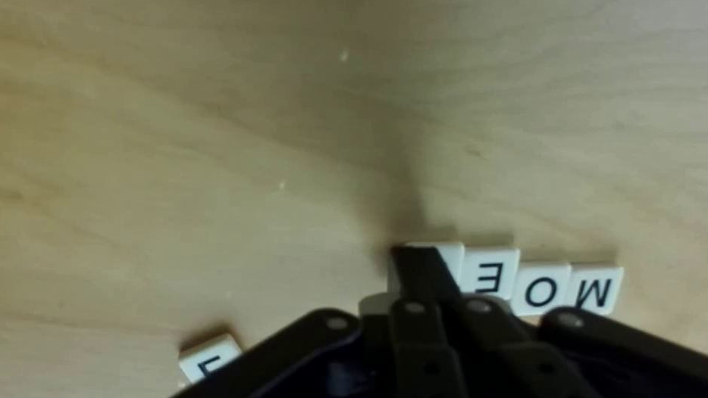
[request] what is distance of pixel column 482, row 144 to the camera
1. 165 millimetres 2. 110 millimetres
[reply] 1
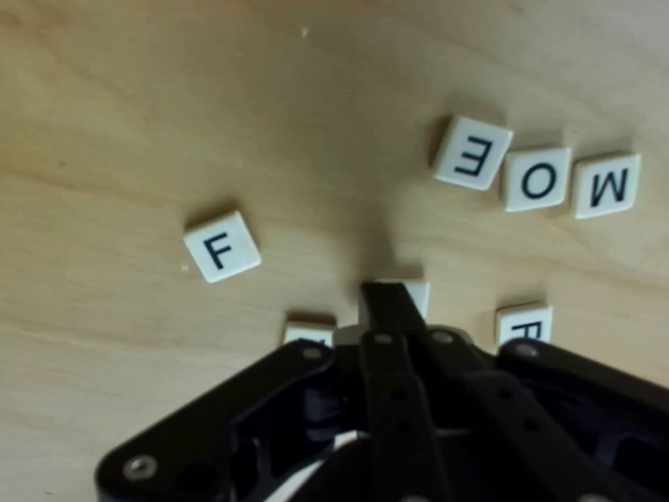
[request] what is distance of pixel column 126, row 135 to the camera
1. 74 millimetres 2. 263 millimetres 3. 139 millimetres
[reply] 3
